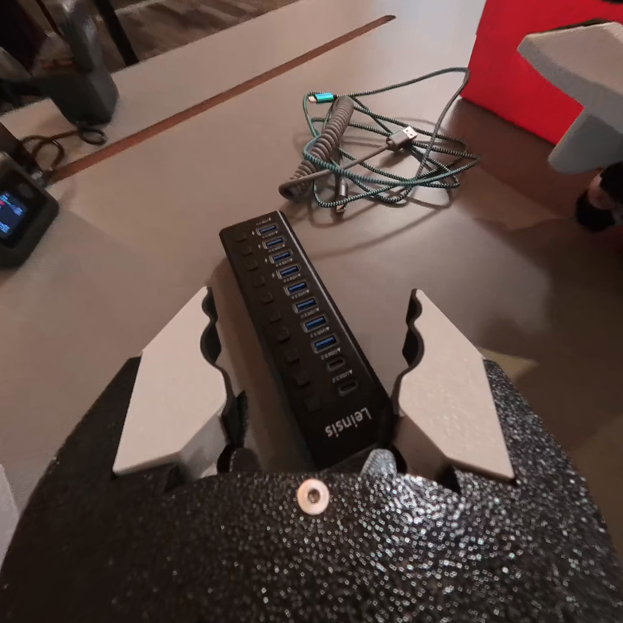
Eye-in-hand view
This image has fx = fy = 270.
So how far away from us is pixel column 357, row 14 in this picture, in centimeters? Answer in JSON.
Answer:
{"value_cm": 42.9}
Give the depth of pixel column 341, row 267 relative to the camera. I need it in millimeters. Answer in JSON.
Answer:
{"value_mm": 201}
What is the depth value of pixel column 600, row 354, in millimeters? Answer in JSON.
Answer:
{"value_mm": 164}
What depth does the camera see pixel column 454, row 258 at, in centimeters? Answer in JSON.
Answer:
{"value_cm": 20.1}
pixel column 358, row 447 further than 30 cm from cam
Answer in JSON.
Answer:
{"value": false}
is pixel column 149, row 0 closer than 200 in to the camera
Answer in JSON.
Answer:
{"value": true}
